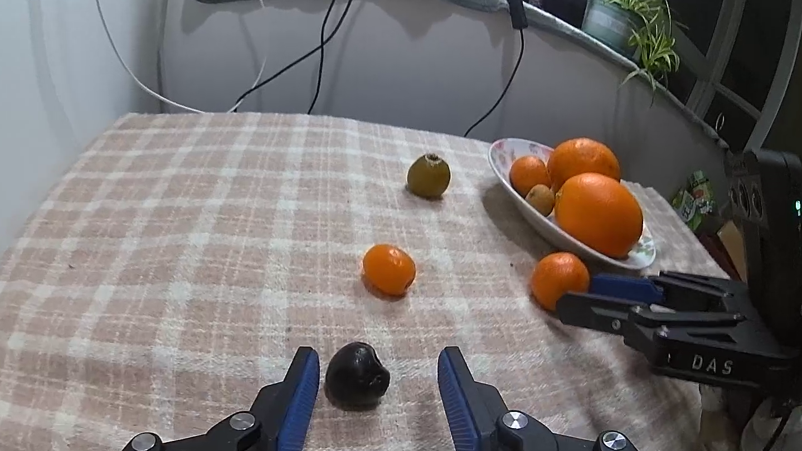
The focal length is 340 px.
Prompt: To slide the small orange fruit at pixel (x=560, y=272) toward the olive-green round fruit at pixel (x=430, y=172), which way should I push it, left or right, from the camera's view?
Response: Left.

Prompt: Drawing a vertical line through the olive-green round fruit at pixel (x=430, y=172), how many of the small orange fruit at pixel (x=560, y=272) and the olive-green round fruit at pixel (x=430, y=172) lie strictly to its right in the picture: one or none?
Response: One.

